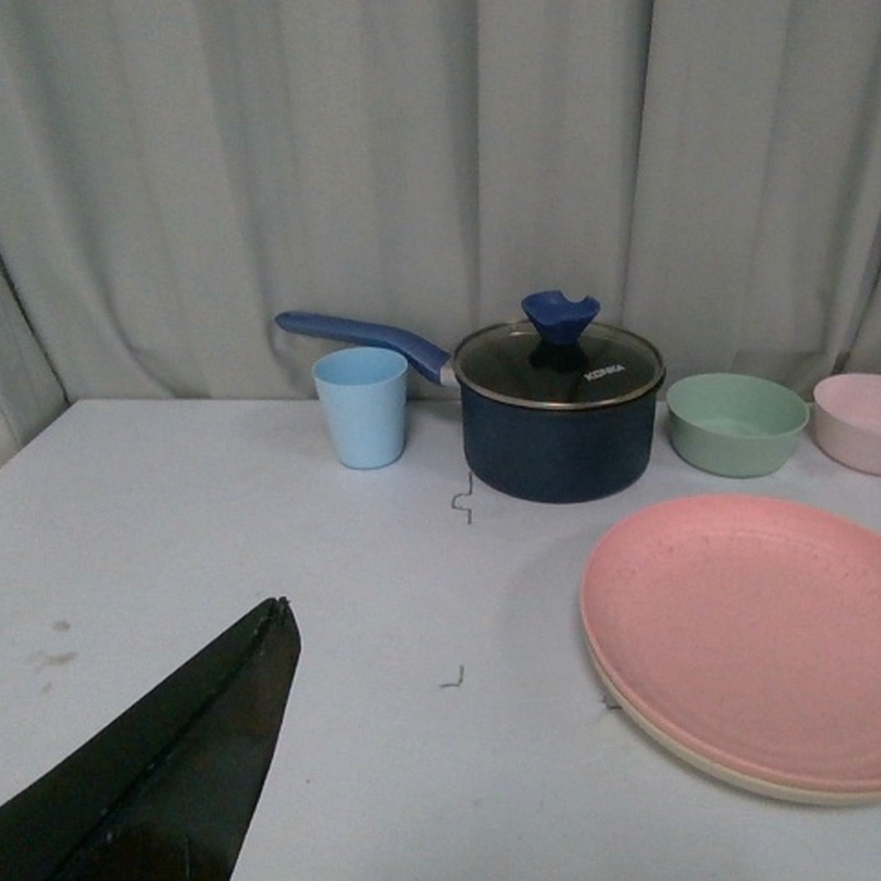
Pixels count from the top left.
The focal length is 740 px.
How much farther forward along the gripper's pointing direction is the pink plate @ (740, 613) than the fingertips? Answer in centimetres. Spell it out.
twenty-seven centimetres

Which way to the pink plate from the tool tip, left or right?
right

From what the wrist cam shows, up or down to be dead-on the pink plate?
down

